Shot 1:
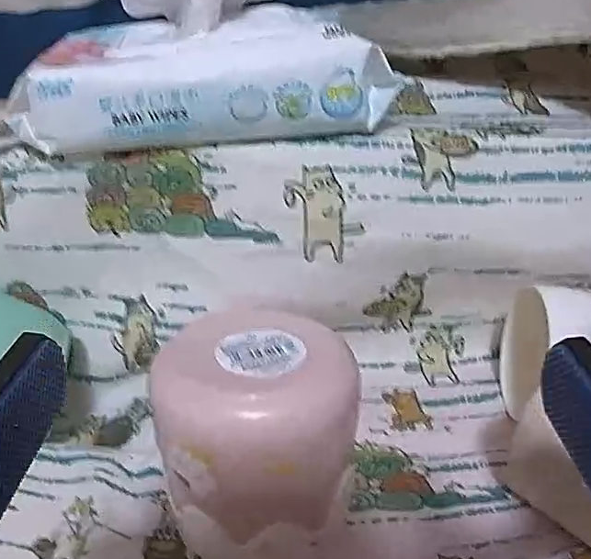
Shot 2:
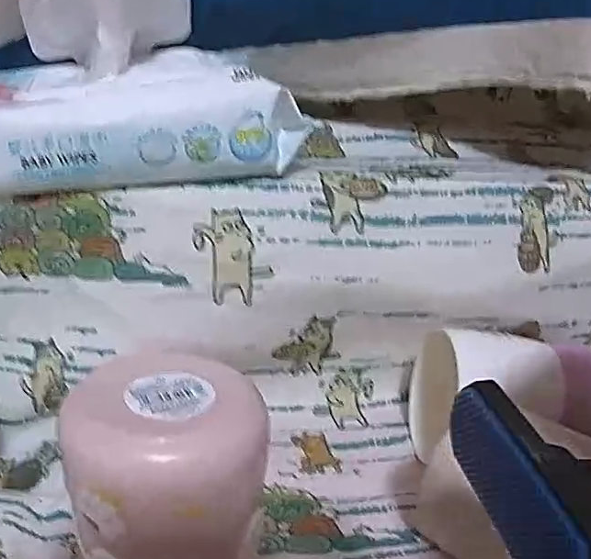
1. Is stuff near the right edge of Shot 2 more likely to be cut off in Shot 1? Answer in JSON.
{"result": "yes"}
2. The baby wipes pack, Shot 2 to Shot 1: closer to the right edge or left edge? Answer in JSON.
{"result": "right edge"}
